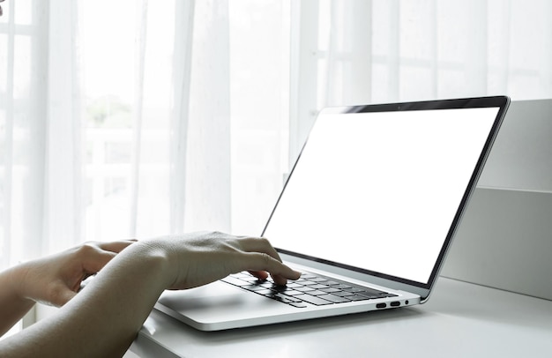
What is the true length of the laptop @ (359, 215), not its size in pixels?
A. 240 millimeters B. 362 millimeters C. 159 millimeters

B.

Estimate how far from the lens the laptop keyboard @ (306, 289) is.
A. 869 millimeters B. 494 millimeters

A.

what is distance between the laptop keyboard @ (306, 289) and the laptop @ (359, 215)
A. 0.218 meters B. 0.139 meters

B.

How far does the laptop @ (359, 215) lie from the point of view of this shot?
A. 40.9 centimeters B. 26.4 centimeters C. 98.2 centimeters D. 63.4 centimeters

C.

